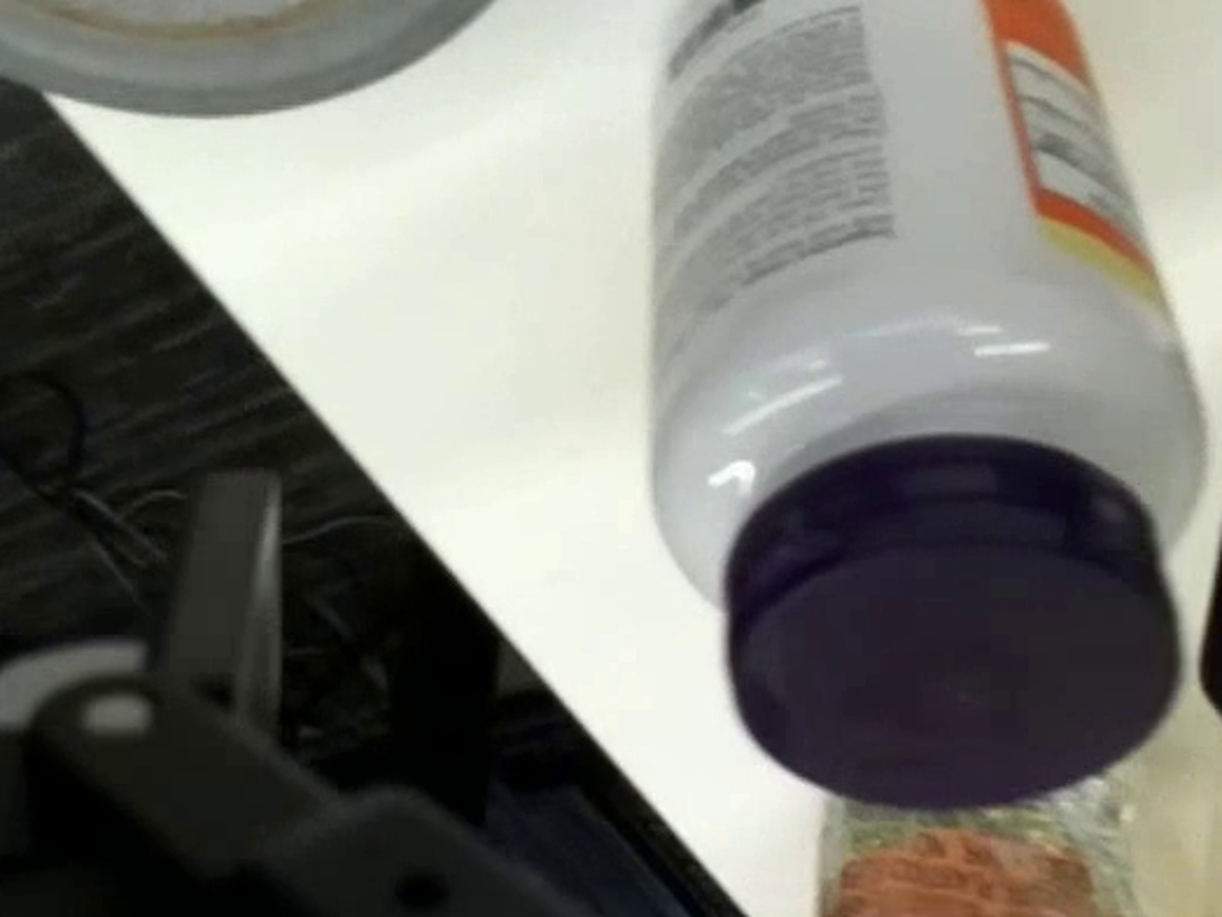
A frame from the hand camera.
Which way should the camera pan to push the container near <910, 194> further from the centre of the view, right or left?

left

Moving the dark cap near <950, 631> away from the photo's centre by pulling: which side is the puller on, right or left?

right

